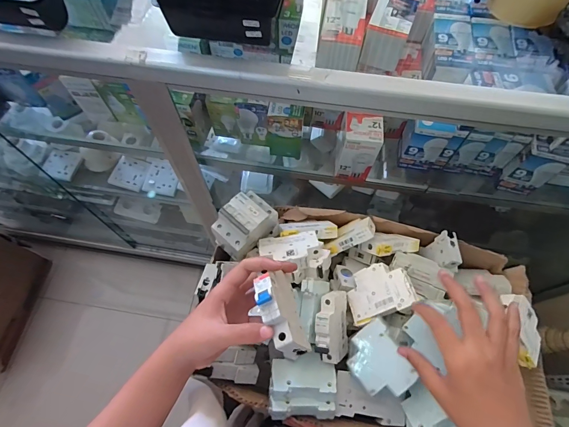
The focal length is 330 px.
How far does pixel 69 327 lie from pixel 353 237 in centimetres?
176.9

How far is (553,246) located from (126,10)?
3.871 ft

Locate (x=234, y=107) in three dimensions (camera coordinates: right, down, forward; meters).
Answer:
(-0.091, -0.193, 0.608)

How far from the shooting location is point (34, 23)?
1.449 ft

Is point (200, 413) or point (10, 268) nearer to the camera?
point (200, 413)

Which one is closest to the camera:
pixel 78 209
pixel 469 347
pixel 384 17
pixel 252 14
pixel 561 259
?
pixel 469 347

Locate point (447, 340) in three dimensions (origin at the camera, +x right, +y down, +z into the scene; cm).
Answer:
(14.9, 11.6, 30.6)

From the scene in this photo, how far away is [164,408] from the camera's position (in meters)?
0.33

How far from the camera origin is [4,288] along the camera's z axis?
120.6 centimetres

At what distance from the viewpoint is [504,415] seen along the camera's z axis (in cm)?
27.2

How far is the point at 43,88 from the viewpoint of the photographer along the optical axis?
0.64 meters

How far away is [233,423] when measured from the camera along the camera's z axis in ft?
1.58

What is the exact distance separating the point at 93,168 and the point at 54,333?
1.16 meters

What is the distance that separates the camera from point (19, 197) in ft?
4.23

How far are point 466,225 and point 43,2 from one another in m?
1.12

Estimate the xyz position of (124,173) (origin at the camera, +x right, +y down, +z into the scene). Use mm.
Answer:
(-427, -106, 895)

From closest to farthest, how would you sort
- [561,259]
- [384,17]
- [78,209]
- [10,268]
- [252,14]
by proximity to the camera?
[252,14], [384,17], [561,259], [10,268], [78,209]

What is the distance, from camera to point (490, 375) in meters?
0.28

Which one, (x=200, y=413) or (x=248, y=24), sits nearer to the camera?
(x=200, y=413)

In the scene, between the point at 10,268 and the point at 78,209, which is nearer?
the point at 10,268

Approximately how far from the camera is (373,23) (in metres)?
0.49

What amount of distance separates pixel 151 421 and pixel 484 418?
298 millimetres

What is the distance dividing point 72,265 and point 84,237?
178mm
